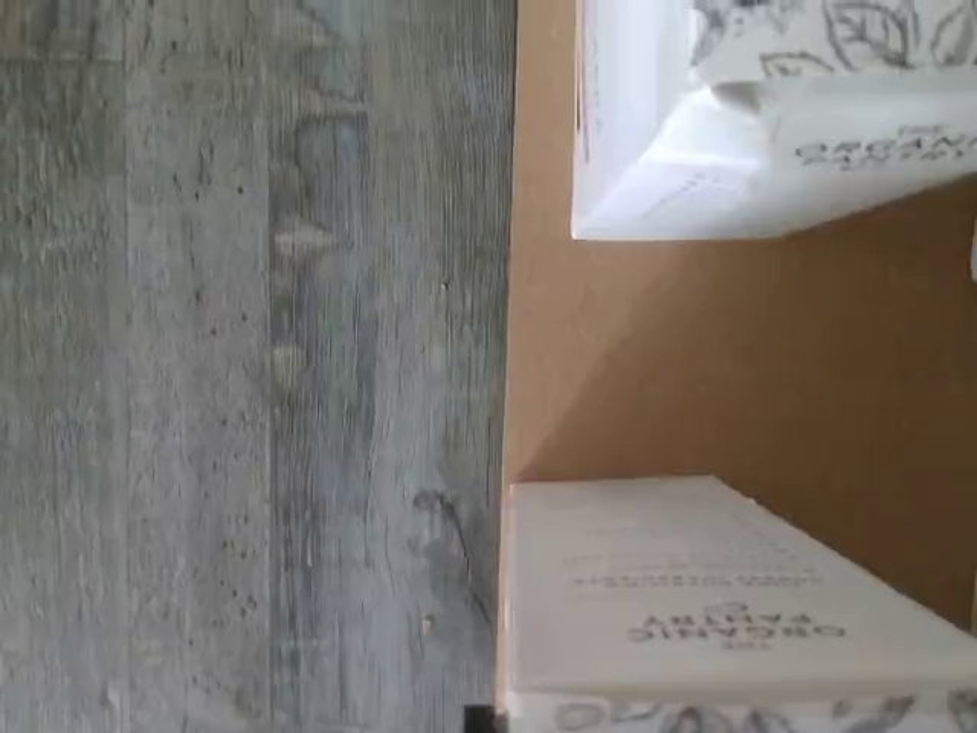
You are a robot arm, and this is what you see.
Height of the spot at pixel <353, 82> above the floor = 0 inches.
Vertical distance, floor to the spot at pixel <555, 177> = 3 inches.
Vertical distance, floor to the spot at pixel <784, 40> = 10 inches.
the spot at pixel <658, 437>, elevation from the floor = 3 inches.
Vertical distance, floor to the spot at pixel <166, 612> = 0 inches.
